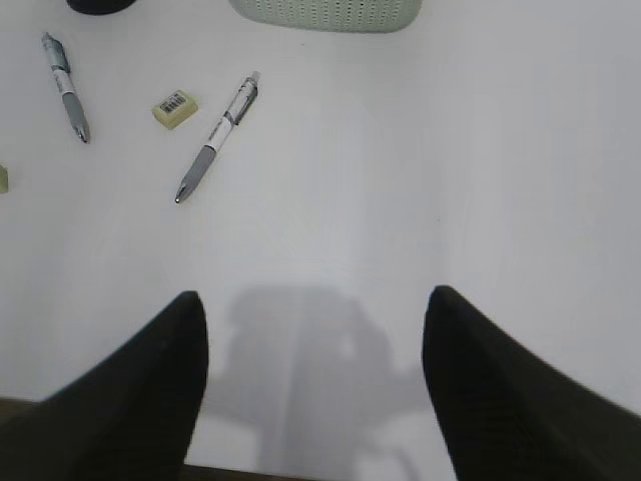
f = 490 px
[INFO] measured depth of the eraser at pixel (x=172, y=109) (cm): 41.4
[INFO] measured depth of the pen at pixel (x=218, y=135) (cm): 40.5
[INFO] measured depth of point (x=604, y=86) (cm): 44.2
